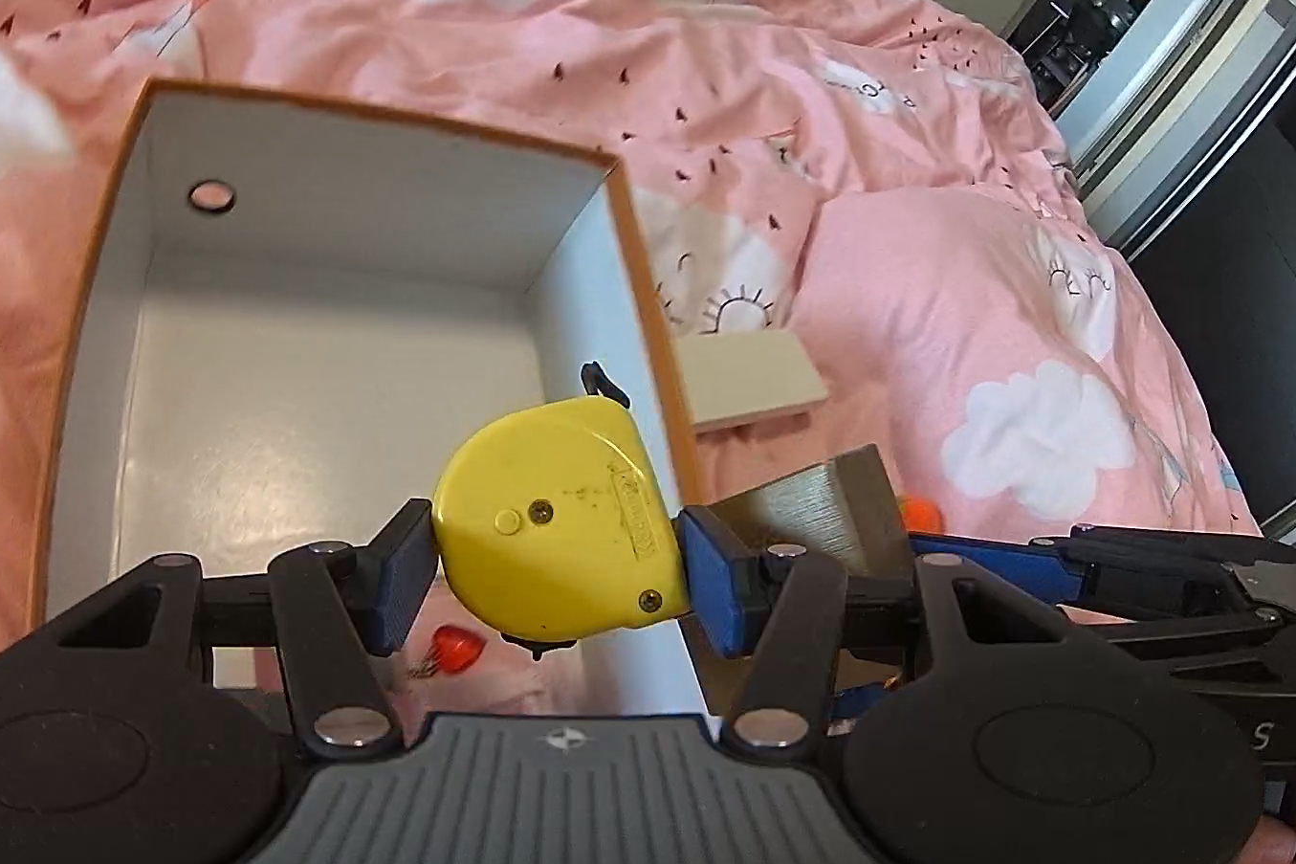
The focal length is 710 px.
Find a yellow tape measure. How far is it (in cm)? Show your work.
Location: (553, 531)
Endpoints: (521, 411), (582, 637)
Size in the image = √((582 − 521)² + (637 − 411)²) = 234 px
Physical size ≈ 4.9 cm
Depth = focal length × physical size / size in the image = 710 × 4.9 / 234 = 14.9 cm
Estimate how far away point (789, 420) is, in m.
0.450
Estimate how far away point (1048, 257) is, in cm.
61.9
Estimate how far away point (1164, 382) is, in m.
0.601
